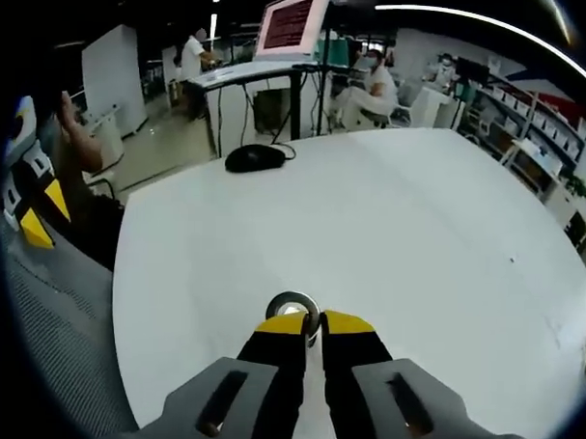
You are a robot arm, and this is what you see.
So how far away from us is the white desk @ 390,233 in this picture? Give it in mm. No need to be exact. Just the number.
261

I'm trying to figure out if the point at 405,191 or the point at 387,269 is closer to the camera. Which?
point at 387,269

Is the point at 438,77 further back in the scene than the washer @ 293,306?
yes

